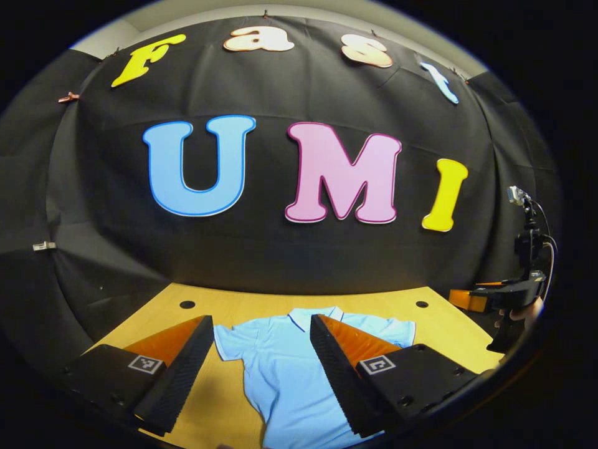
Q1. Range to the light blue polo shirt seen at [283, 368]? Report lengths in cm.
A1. 31.3 cm

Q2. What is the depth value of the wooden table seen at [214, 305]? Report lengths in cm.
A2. 54.1 cm

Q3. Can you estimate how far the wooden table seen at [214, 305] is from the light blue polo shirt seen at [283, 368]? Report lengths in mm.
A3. 331 mm

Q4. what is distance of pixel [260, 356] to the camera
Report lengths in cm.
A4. 35.6 cm

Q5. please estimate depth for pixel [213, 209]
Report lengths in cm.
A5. 49.9 cm

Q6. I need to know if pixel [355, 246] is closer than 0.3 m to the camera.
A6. no

